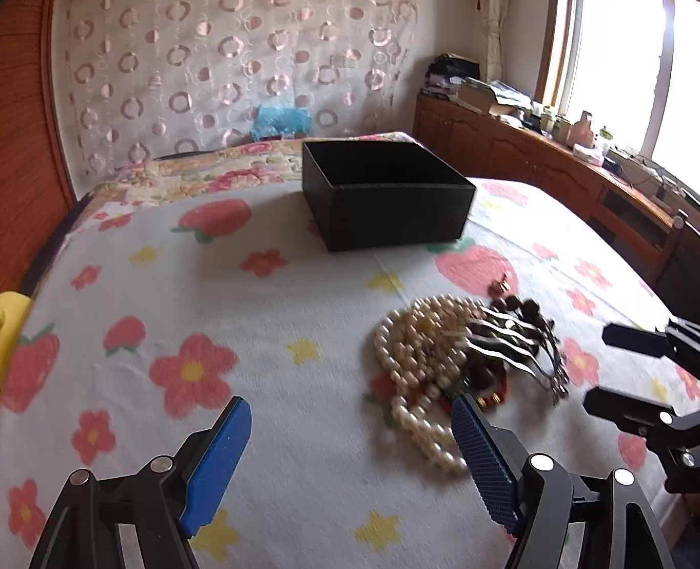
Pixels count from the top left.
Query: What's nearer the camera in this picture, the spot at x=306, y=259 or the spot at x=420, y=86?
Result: The spot at x=306, y=259
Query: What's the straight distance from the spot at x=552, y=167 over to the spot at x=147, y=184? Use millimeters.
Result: 1709 millimeters
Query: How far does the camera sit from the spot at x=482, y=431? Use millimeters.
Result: 83 millimeters
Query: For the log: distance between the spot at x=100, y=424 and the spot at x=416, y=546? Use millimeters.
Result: 176 millimeters
